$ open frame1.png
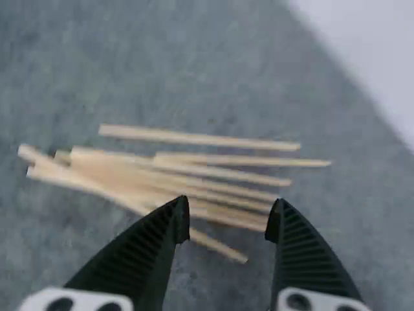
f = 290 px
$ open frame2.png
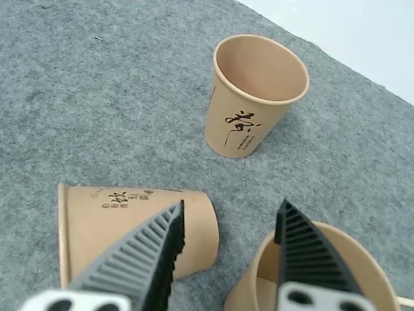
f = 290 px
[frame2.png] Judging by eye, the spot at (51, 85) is 23 centimetres from the camera.
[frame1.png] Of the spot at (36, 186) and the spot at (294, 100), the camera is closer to the spot at (36, 186).
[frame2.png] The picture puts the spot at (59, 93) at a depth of 23 centimetres.
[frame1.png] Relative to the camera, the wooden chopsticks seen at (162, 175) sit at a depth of 24 centimetres.
